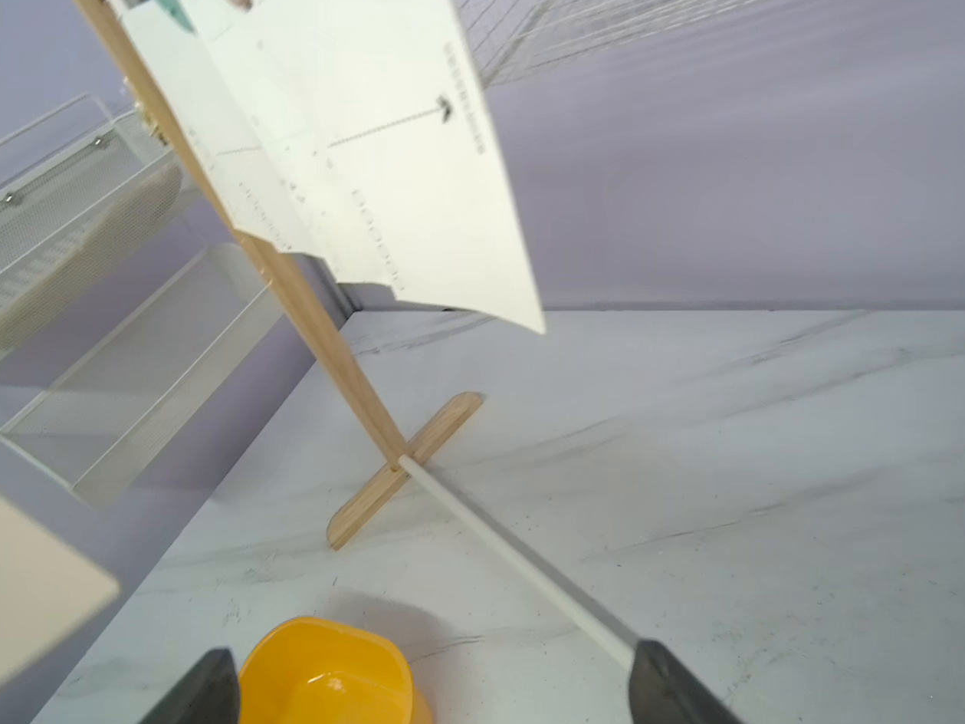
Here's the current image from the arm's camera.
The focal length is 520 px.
TCP to the yellow tray at pixel (336, 716) along tool axis	20.0 cm.
the white rod at pixel (428, 479) forward separation from the gripper tips along the gripper's pointing direction	37.3 cm.
lateral gap from the fingertips to the yellow tray at pixel (336, 716)	Left 7.7 cm.
